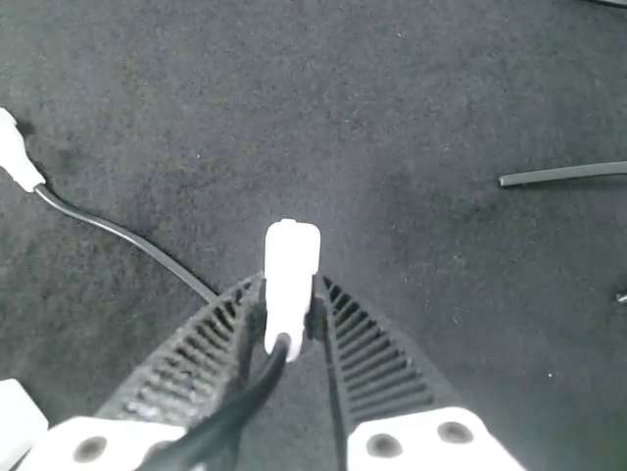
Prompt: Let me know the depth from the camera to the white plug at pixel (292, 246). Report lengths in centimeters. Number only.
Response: 12.5

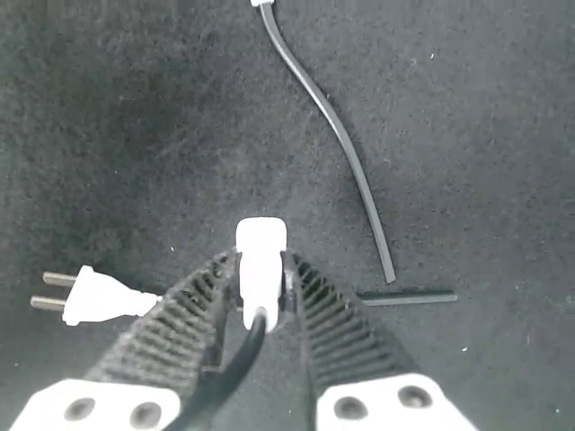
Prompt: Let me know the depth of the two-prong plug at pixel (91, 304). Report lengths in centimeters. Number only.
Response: 17.7

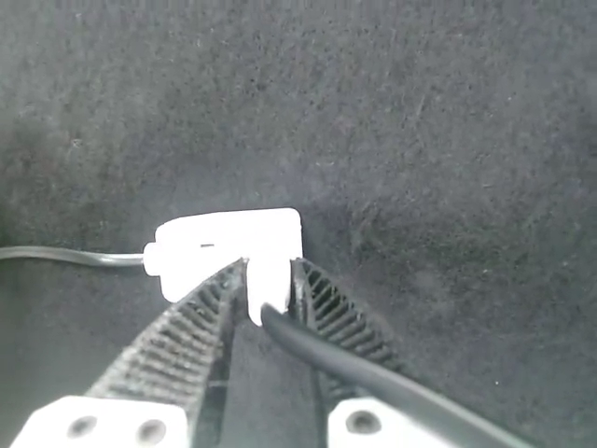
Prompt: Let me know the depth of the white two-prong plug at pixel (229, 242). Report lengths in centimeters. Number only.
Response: 13.7

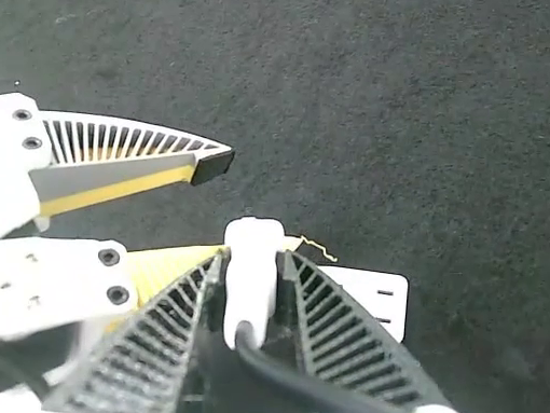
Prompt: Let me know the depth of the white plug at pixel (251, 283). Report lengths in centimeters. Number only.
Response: 12.2

